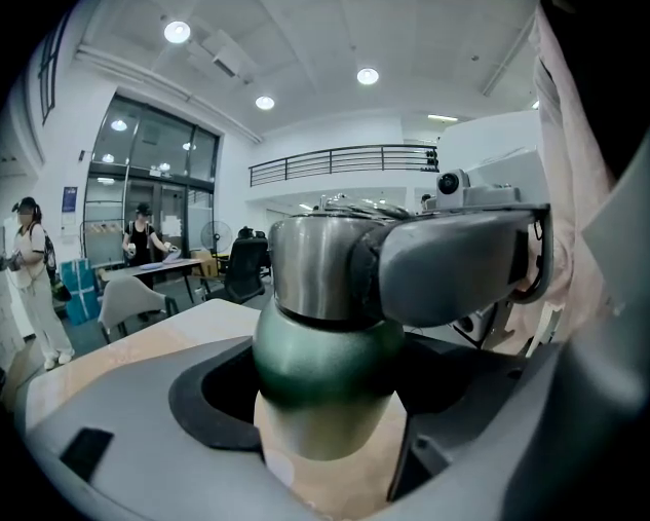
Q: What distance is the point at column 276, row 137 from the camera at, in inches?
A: roughly 174.0 inches
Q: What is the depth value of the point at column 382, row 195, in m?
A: roughly 4.320 meters
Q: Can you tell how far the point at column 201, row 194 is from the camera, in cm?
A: roughly 354.5 centimeters
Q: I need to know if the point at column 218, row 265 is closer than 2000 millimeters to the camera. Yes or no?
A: no
